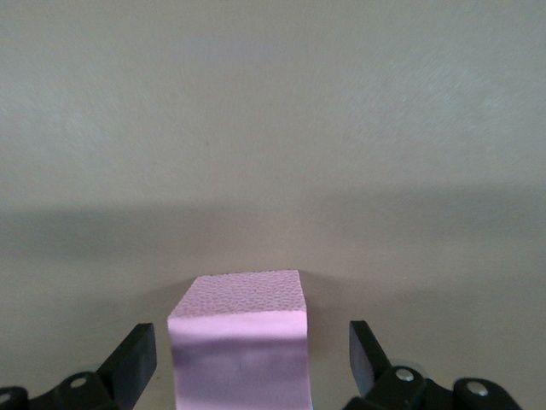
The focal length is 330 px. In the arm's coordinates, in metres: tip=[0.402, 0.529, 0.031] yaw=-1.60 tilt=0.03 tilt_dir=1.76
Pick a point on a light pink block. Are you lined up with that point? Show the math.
Light pink block: at (239, 342)
Going straight down, the gripper lands at: (253, 326)
Offset right in the picture: about -0.002 m
Offset up in the picture: about 0.009 m, after correcting for the viewing angle (in raw pixels, the point is below the landing spot)
Picture right, in the arm's axes = (cos(yaw), sin(yaw)) = (cos(-1.60), sin(-1.60)) = (-0.029, -1.000)
Picture up, in the arm's axes = (-sin(yaw), cos(yaw)) = (1.000, -0.029)
Move = offset right * picture right + offset up * picture up = -0.002 * (-0.029, -1.000) + 0.009 * (1.000, -0.029) = (0.009, 0.002) m
Goal = tip + move = (0.402, 0.529) + (0.009, 0.002) = (0.411, 0.531) m
Length of the move = sqrt(0.009^2 + 0.002^2) = 0.009 m
Lined up (within 0.02 m)? 0.009 < 0.02, so yes
